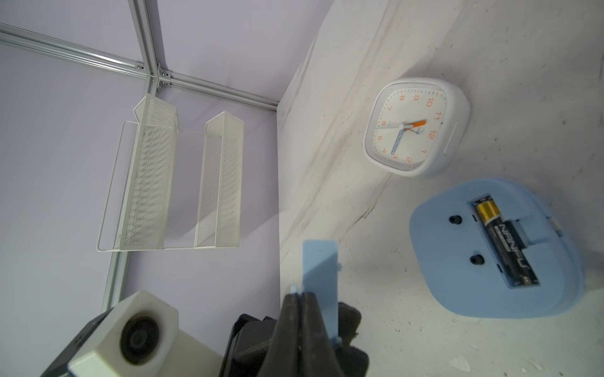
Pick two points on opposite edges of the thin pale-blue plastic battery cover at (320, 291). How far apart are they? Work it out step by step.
Actual size ≈ 1.6 cm
Edge pixels: (302, 291), (337, 291)
Size in pixels = 337 − 302 = 35 px
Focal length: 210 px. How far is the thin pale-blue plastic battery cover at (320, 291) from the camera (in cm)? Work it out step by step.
Distance from the camera = focal length × actual size ÷ size in pixels = 210 × 1.6 ÷ 35 = 9.6 cm
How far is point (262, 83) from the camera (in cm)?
70.6
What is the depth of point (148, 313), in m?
0.118
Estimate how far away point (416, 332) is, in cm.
23.2
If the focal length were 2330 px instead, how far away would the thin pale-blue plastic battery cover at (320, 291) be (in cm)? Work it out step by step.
Distance from the camera = focal length × actual size ÷ size in pixels = 2330 × 1.6 ÷ 35 = 106.5 cm
